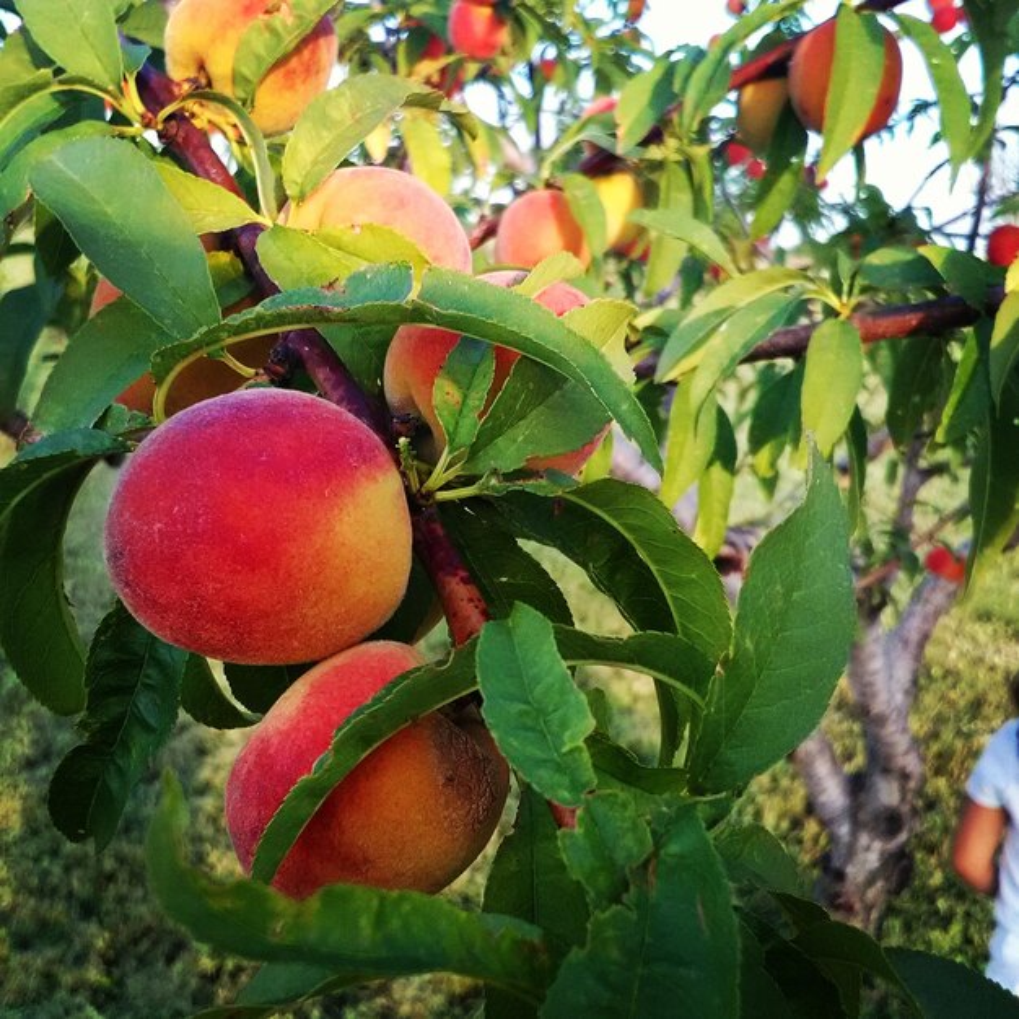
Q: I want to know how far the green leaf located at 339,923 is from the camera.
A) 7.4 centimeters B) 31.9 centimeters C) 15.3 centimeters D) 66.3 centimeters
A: B
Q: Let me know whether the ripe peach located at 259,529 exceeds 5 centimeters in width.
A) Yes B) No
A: A
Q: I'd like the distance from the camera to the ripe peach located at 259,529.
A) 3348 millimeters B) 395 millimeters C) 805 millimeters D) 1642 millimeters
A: B
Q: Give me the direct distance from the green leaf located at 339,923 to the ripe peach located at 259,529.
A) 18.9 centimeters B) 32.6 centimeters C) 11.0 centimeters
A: C
